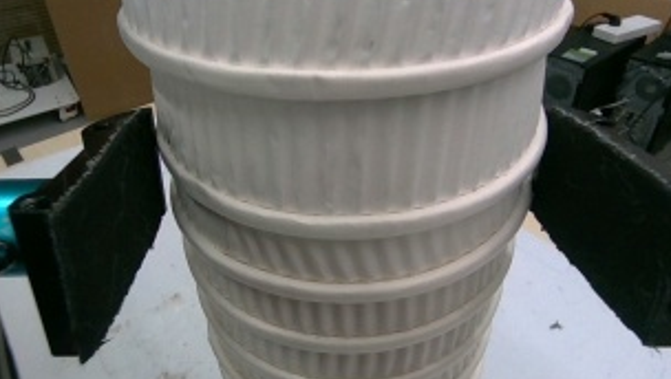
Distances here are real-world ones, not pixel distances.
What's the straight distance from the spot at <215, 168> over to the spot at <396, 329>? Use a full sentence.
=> The distance separating the spot at <215, 168> and the spot at <396, 329> is roughly 3.9 cm.
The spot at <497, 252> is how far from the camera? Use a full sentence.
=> The depth of the spot at <497, 252> is 8.0 cm.
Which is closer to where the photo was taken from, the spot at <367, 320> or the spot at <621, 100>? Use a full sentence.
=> From the camera's viewpoint, the closer of the spot at <367, 320> and the spot at <621, 100> is the spot at <367, 320>.
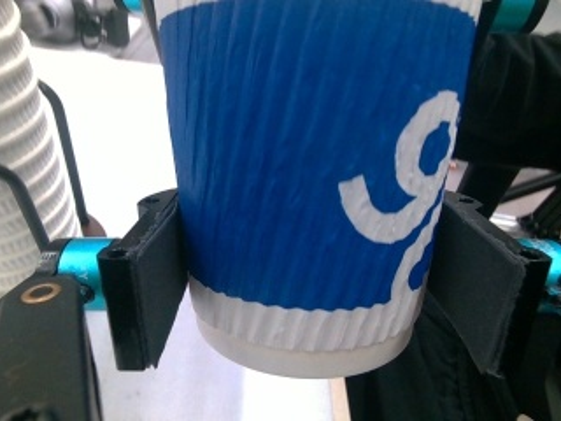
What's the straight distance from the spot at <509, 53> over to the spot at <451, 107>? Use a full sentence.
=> The distance separating the spot at <509, 53> and the spot at <451, 107> is roughly 29.9 cm.
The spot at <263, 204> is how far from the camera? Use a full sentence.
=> The depth of the spot at <263, 204> is 7.1 cm.
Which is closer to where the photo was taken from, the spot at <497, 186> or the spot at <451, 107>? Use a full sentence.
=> From the camera's viewpoint, the closer of the spot at <497, 186> and the spot at <451, 107> is the spot at <451, 107>.
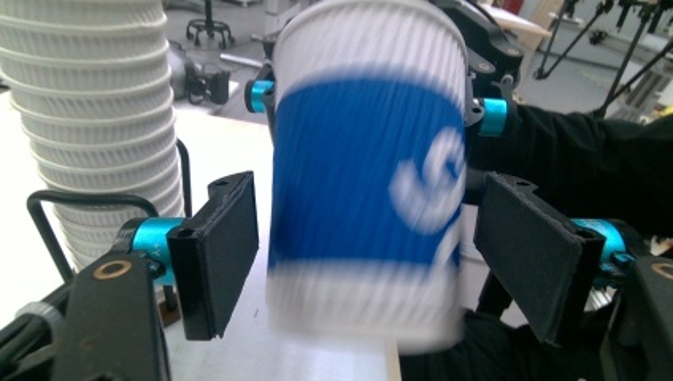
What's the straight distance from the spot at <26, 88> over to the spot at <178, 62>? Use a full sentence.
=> The distance separating the spot at <26, 88> and the spot at <178, 62> is roughly 187.7 cm.
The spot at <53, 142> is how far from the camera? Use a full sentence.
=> The depth of the spot at <53, 142> is 17.7 cm.
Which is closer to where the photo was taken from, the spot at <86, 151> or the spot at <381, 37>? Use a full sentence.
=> From the camera's viewpoint, the closer of the spot at <86, 151> and the spot at <381, 37> is the spot at <381, 37>.
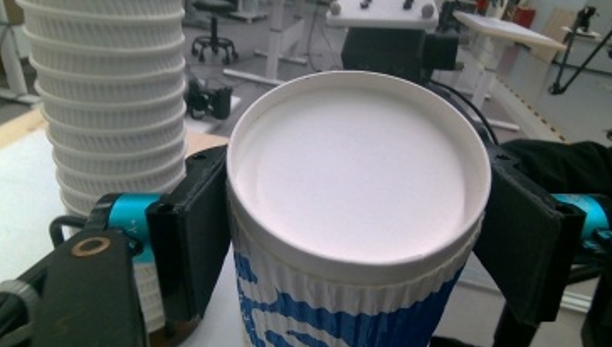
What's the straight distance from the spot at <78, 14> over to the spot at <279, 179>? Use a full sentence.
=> The distance separating the spot at <78, 14> and the spot at <279, 179> is roughly 14.7 cm.
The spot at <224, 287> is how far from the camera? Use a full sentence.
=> The depth of the spot at <224, 287> is 35.5 cm.
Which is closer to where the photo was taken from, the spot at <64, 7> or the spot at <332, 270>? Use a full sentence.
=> From the camera's viewpoint, the closer of the spot at <64, 7> and the spot at <332, 270> is the spot at <332, 270>.
